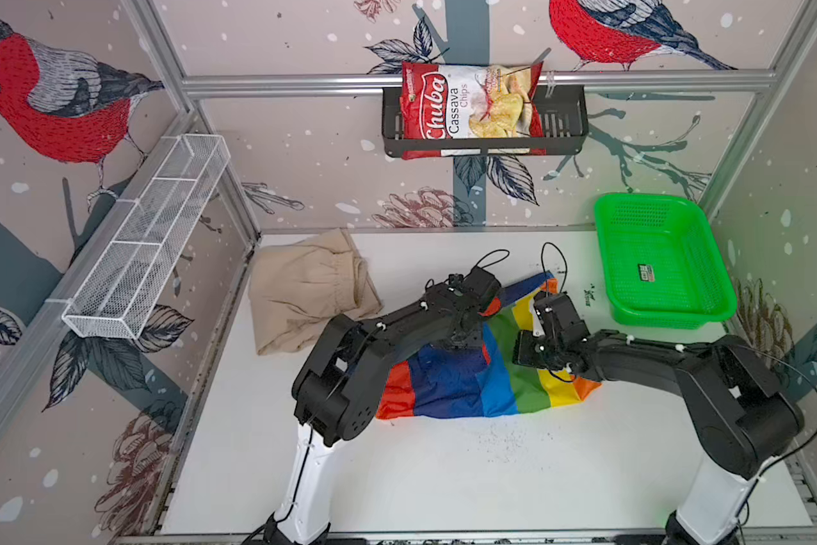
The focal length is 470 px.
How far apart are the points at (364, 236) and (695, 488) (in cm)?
91.9
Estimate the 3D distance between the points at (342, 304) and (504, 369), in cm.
38.8
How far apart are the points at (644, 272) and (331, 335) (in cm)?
84.8
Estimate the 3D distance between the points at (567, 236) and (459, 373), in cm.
58.3
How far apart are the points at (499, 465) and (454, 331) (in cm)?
29.8
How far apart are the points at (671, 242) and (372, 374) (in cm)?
97.3
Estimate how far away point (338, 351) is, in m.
0.606
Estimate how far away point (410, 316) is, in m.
0.649
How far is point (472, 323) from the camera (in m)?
0.772
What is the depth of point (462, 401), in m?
0.887
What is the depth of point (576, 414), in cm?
92.0
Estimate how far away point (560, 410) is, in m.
0.901
